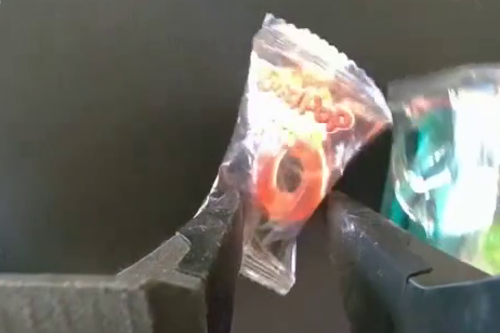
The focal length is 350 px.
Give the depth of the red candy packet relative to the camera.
about 94 mm

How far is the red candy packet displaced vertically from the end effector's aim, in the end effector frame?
up 32 mm

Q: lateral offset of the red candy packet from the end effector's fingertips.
right 6 mm

